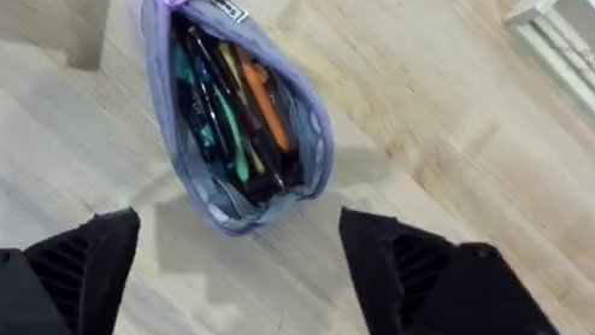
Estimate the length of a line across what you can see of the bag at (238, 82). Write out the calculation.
Actual size ≈ 9.5 cm
Edge pixels: (159, 123), (286, 59)
Apparent size = √((286 - 159)² + (123 - 59)²) = 142 px
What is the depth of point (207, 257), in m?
0.396
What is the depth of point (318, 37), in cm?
38.2
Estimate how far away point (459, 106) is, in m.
0.394
